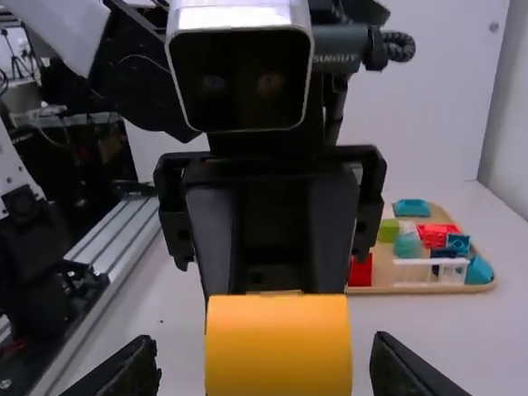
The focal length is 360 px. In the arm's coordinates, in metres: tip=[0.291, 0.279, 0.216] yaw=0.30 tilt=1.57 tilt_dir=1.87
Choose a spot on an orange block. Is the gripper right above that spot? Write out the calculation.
Orange block: at (279, 338)
Going straight down, the gripper lands at: (264, 353)
Error right in the image ≈ 0.004 m
Error up in the image ≈ -0.012 m (measured in the arm's xy plane; from this camera angle, the point appears above the landing spot)
Image right, in the arm's axes = (cos(yaw), sin(yaw)) = (cos(0.30), sin(0.30)) = (0.955, 0.296)
Image up, in the arm's axes = (-sin(yaw), cos(yaw)) = (-0.296, 0.955)
Move = error right × image right + error up × image up = 0.004 × (0.955, 0.296) + (-0.012) × (-0.296, 0.955) = (0.007, -0.010) m
New position = tip + move = (0.291, 0.279) + (0.007, -0.010) = (0.298, 0.269) m
Length of the move = √(0.007² + (-0.010)²) = 0.012 m
Lined up (within 0.02 m)? 0.012 < 0.02, so yes
